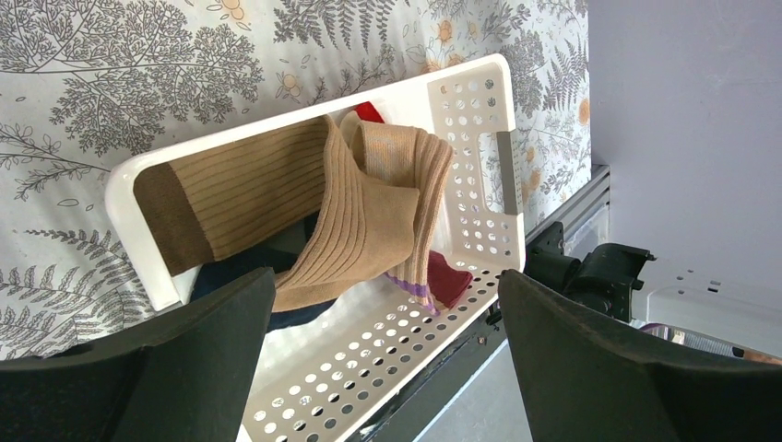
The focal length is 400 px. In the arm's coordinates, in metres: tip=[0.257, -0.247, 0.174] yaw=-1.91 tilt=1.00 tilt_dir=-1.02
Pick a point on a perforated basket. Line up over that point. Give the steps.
Perforated basket: at (326, 386)
Spot straight below the gripper: (229, 228)
Error right in the image ≈ 0.059 m
Error up in the image ≈ -0.127 m
Image right, in the arm's axes = (cos(yaw), sin(yaw)) = (cos(-1.91), sin(-1.91)) = (-0.333, -0.943)
Image up, in the arm's axes = (-sin(yaw), cos(yaw)) = (0.943, -0.333)
Move = error right · image right + error up · image up = 0.059 · (-0.333, -0.943) + (-0.127) · (0.943, -0.333) = (-0.139, -0.013) m
Target = tip + move = (0.257, -0.247) + (-0.139, -0.013) = (0.118, -0.260) m
Distance to move = √((-0.139)² + (-0.013)²) = 0.140 m
Lined up before the move (within 0.02 m)? 0.140 ≥ 0.02, so no
